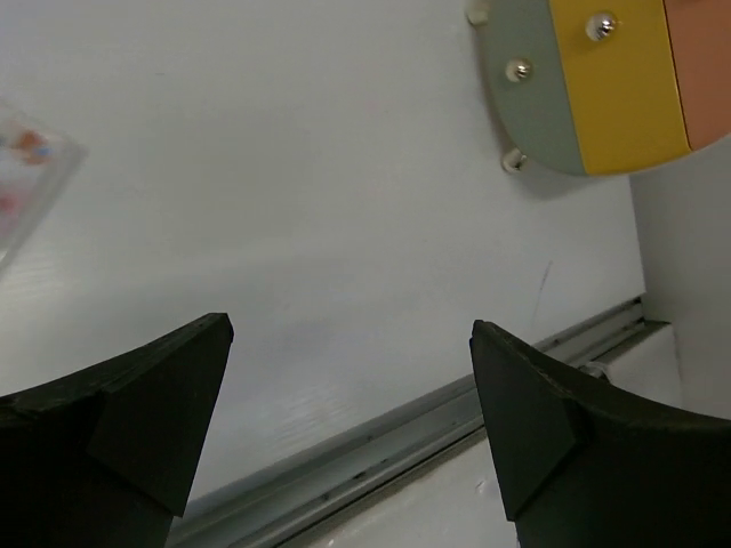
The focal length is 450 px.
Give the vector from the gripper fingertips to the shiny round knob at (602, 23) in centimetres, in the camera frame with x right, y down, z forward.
[19.6, -22.1, 20.6]
